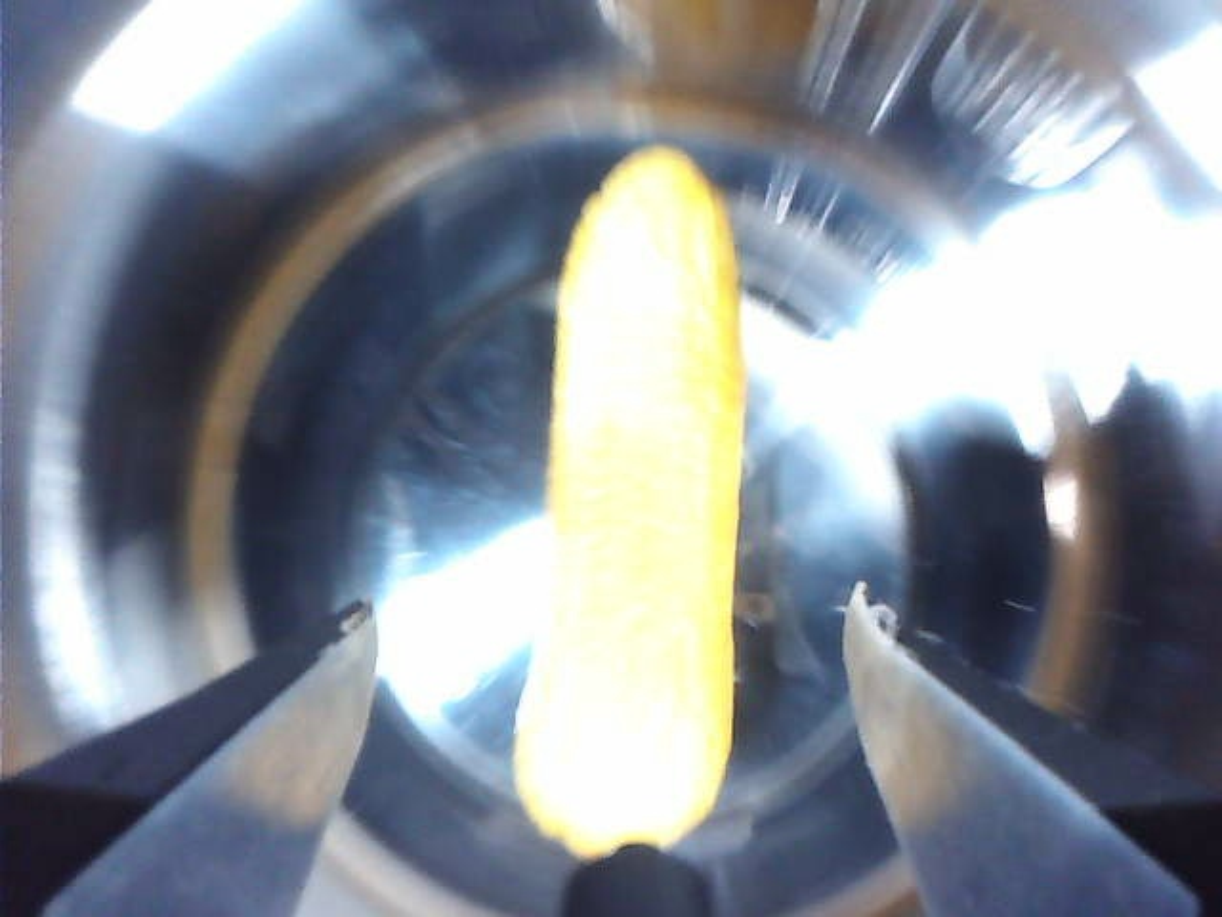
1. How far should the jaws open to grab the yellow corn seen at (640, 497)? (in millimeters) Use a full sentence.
The yellow corn seen at (640, 497) is roughly 39 millimeters across.
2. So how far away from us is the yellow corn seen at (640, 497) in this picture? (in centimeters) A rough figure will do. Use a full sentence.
The distance from the camera to the yellow corn seen at (640, 497) is 17 centimeters.
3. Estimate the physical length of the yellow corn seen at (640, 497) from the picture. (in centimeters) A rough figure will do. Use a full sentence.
The longest measurement of the yellow corn seen at (640, 497) is around 14 centimeters.
